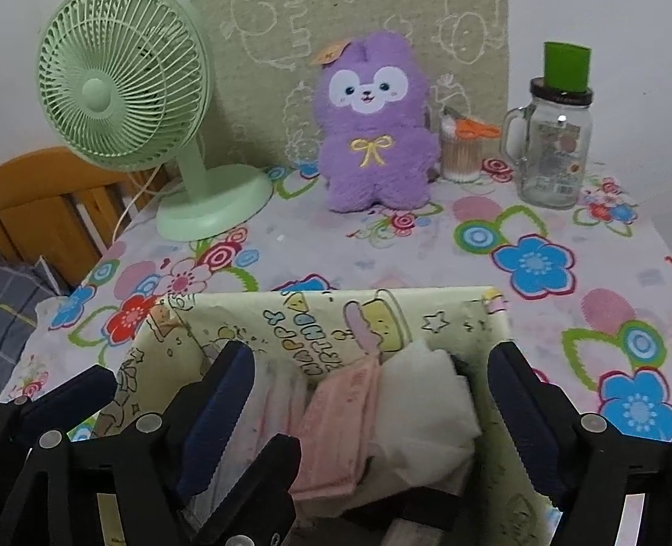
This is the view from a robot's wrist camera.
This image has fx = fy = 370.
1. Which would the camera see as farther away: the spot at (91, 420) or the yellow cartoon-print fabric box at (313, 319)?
The spot at (91, 420)
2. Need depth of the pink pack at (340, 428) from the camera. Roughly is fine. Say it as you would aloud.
One hundred fifty-seven millimetres
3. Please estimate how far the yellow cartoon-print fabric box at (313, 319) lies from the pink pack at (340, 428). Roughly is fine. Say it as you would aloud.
Sixty millimetres
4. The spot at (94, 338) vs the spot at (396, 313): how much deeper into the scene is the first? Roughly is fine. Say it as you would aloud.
One hundred forty-seven millimetres
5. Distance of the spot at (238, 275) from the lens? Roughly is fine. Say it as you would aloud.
Three hundred seventy-three millimetres
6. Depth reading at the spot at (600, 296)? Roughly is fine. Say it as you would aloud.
Two hundred sixty-eight millimetres
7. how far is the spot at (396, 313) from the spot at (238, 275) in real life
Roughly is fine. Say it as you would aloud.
Two hundred thirty millimetres
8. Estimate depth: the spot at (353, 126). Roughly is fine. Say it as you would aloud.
Three hundred eighty-one millimetres
